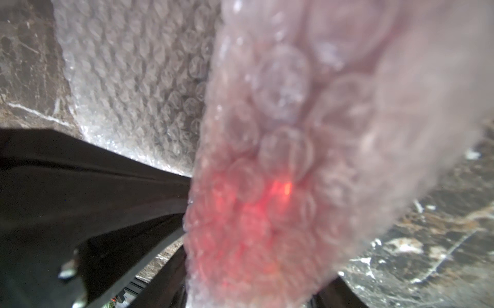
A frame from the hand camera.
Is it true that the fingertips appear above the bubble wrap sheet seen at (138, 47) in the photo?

No.

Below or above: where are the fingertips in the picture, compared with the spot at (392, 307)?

In the picture, the fingertips are above the spot at (392, 307).

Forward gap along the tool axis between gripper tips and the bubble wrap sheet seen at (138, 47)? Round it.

Approximately 5 centimeters.

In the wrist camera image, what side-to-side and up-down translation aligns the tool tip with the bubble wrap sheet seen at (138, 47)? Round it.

Correction is 6 centimeters to the left and 9 centimeters up.

